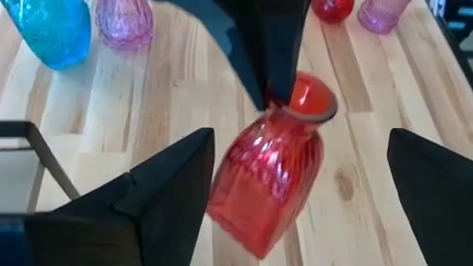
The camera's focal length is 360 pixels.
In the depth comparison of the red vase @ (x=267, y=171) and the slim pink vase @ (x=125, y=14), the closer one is the red vase.
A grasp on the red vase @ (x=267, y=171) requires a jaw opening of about 48 millimeters.
